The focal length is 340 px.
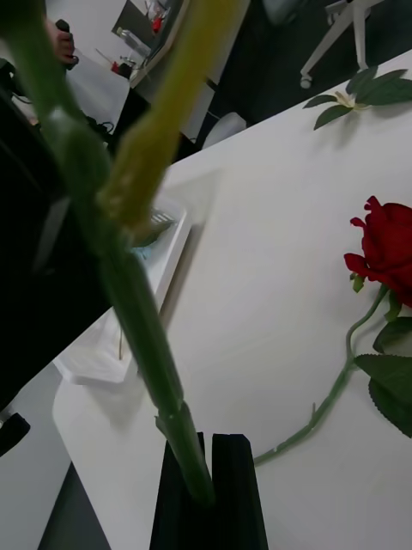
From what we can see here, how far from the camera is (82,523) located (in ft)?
6.285

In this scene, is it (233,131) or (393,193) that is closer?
(393,193)

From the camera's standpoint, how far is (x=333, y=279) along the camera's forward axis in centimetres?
35.4

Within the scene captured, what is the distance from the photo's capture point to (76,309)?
100mm

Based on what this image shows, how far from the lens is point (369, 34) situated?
60.29 inches

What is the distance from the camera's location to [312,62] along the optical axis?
1.699m

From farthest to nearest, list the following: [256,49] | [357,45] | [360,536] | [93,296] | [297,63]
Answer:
[256,49], [297,63], [357,45], [360,536], [93,296]

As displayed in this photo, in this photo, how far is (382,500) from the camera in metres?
0.247

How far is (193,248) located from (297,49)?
201.6cm

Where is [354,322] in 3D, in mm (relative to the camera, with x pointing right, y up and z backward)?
(145, -44, -317)

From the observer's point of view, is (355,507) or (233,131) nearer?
(355,507)

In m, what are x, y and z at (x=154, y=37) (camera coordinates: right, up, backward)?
(-0.287, 1.439, -2.012)

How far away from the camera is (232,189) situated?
586mm

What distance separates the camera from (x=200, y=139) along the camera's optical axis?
8.456 feet

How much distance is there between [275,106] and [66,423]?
1948 mm

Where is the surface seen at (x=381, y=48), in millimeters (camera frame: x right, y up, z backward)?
(775, 982, -1439)

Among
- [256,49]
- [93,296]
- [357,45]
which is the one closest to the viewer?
[93,296]

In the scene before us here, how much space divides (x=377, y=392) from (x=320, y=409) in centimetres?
6.1

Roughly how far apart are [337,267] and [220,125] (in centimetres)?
211.1

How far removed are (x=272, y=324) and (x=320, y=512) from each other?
0.185 meters

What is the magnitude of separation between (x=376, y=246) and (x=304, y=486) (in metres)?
0.218

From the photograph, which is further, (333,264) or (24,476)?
(24,476)

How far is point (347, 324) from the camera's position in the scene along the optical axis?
323 millimetres
